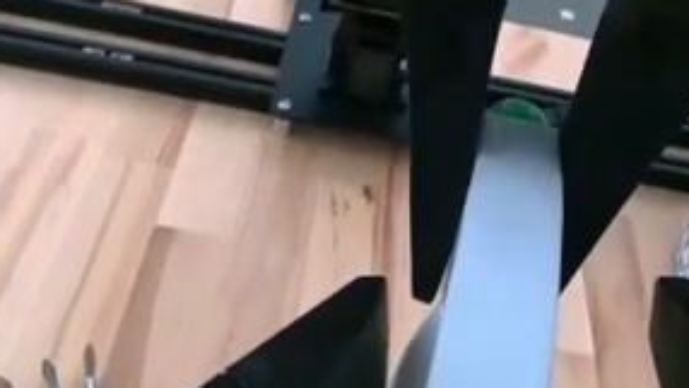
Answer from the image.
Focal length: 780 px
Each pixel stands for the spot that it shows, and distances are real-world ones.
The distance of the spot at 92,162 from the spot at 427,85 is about 43.6 centimetres.
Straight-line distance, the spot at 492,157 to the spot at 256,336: 35.0 centimetres.
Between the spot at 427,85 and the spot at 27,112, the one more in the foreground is the spot at 427,85.
